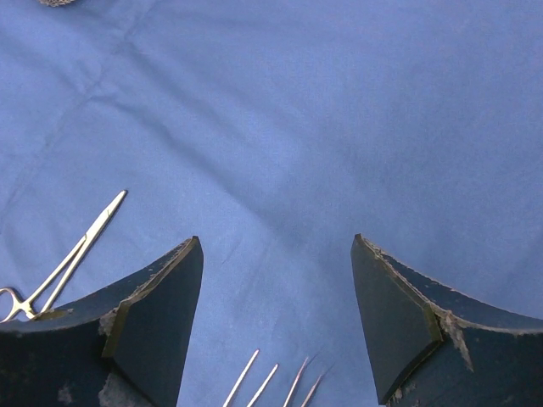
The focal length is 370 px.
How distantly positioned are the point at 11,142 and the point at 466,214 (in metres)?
0.340

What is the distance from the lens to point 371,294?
0.381 feet

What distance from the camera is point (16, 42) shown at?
313 millimetres

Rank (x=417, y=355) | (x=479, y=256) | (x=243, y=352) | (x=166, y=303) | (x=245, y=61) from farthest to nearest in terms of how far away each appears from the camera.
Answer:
(x=245, y=61) > (x=243, y=352) > (x=479, y=256) > (x=166, y=303) > (x=417, y=355)

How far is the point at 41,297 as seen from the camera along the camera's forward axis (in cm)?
26.9

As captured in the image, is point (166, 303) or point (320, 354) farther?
point (320, 354)

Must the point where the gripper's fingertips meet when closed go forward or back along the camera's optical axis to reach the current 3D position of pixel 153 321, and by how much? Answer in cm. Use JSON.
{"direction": "back", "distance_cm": 5.8}

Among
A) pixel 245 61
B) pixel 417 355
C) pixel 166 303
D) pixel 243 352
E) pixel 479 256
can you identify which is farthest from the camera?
pixel 245 61

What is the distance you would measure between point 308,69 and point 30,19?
0.811ft

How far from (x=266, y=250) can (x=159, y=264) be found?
5.16 inches

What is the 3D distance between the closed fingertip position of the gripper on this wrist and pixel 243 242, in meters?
0.095

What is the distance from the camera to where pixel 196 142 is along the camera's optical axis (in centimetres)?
26.2

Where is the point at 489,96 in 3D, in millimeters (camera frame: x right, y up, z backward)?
(135, 66, -222)

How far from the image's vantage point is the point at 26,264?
10.87 inches

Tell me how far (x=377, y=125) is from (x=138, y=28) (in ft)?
0.658

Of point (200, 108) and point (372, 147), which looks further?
point (200, 108)

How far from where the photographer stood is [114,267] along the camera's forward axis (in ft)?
0.852

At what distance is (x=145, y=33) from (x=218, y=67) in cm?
7.1

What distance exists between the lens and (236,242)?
0.243 meters

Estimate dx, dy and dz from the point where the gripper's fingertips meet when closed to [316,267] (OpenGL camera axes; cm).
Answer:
(2.6, -2.3, -8.0)

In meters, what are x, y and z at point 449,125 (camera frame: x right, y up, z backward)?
(0.111, 0.048, -0.225)

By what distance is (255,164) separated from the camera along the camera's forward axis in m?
0.249

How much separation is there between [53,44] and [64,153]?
97 mm

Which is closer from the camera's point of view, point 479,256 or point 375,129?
point 479,256

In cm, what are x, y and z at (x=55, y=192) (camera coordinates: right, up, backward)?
(-16.4, 0.8, -28.1)

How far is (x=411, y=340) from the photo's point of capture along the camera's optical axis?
81 mm

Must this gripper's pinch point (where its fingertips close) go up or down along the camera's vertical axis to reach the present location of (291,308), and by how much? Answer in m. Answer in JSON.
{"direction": "down", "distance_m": 0.048}
